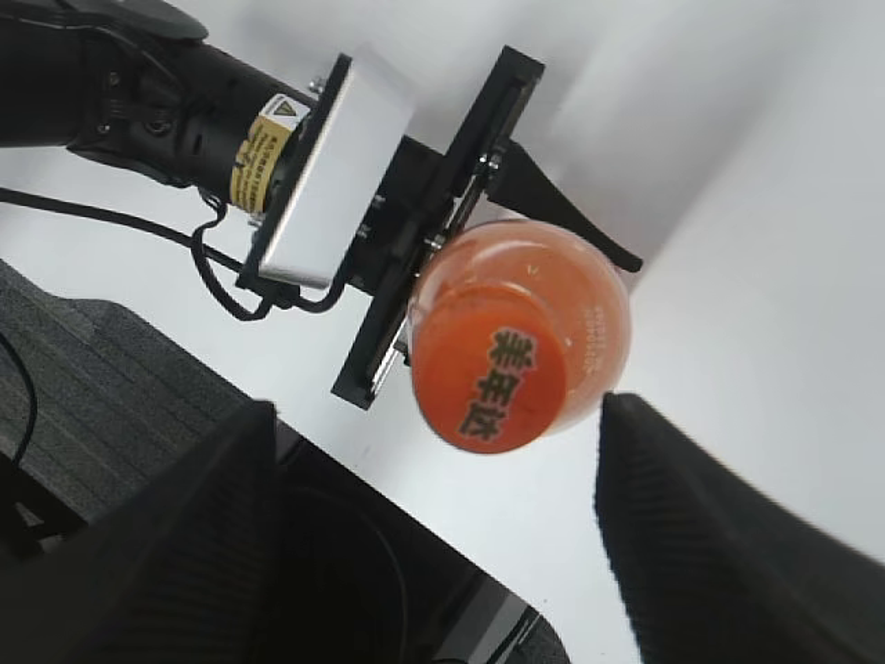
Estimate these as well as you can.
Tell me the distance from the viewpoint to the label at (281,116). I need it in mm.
264 millimetres

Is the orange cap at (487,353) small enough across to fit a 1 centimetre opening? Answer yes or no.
No

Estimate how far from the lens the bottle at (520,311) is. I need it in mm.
127 millimetres

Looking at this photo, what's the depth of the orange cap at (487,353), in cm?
13 centimetres

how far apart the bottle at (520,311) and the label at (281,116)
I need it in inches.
7 inches

